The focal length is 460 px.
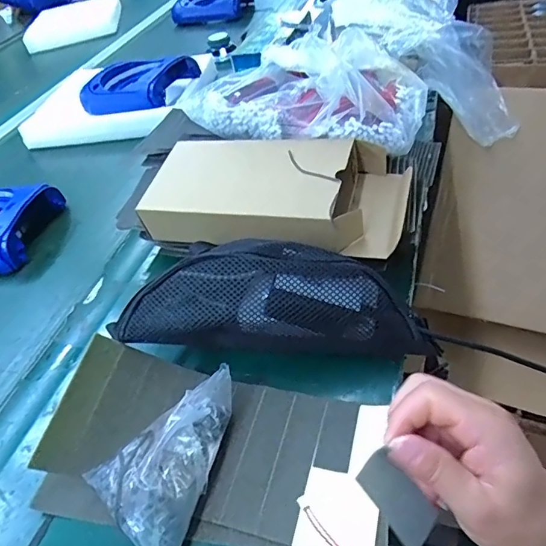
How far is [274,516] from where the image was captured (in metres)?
0.355

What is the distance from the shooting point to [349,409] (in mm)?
403

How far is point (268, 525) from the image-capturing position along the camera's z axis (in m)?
0.352

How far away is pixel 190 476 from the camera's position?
357mm

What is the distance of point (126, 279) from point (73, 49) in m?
1.041

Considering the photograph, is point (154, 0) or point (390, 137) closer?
point (390, 137)

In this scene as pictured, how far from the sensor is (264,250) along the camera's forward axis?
1.396ft

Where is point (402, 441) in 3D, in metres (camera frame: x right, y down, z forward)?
(0.072, 0.094, 0.257)

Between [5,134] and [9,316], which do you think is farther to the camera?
[5,134]

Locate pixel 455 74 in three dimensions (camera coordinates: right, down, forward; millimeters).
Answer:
(287, -312, 727)

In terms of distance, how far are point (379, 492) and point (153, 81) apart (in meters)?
0.809

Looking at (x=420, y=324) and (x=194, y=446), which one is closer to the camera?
(x=194, y=446)

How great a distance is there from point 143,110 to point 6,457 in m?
0.635

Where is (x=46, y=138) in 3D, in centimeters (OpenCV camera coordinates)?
(-43.5, -25.9, 88.7)

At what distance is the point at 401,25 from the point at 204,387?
60.4 cm

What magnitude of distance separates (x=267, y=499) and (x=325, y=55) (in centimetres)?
42.7

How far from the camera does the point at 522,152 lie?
81.5 cm

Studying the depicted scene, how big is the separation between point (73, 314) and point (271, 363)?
27.3cm

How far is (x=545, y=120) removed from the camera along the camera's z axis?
77.5 centimetres

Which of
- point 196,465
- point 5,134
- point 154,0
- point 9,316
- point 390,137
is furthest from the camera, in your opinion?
point 154,0

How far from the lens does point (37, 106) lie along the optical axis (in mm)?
913

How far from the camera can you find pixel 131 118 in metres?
0.862

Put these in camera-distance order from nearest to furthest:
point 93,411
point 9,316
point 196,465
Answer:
1. point 196,465
2. point 93,411
3. point 9,316
